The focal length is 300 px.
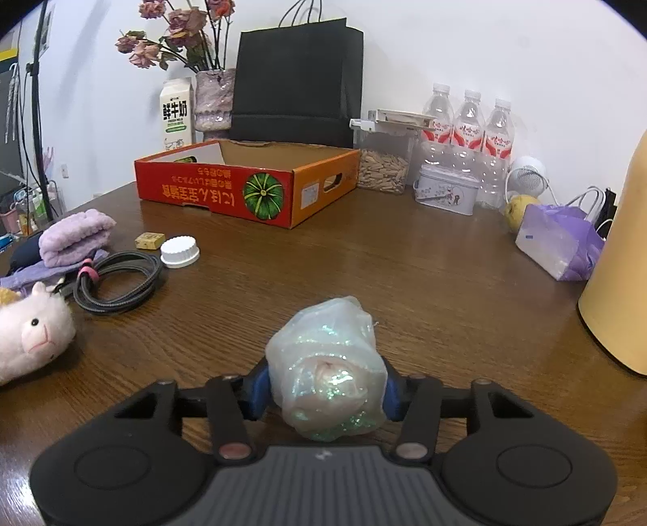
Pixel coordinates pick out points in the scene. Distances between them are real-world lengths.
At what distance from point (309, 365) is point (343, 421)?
0.025 m

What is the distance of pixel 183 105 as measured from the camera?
520 millimetres

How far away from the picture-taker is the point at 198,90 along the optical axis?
1.668 feet

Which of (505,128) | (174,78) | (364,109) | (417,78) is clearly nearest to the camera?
(505,128)

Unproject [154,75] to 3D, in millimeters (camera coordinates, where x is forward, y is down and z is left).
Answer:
(641, -679, 535)

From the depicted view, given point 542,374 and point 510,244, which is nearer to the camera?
point 542,374

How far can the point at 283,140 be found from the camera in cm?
52.4

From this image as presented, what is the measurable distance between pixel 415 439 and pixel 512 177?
1.827 ft

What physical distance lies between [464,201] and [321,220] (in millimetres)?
251

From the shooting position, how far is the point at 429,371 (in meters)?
0.182

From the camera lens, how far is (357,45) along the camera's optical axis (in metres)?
0.425

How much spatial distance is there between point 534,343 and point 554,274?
16.3 cm

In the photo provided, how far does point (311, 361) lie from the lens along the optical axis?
0.109 meters

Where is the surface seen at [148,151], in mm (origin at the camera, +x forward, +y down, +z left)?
(804, -473, 596)

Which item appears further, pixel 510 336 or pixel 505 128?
pixel 505 128

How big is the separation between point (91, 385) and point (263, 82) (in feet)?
1.906

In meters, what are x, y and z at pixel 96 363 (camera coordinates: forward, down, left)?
(0.160, 0.049, 0.158)

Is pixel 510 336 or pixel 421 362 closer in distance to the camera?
pixel 421 362

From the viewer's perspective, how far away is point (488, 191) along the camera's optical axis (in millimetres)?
492

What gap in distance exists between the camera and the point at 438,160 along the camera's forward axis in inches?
19.49

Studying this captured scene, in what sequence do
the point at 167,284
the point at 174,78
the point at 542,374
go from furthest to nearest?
the point at 174,78, the point at 167,284, the point at 542,374

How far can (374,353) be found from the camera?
0.115m

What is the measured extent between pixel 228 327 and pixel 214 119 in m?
0.549
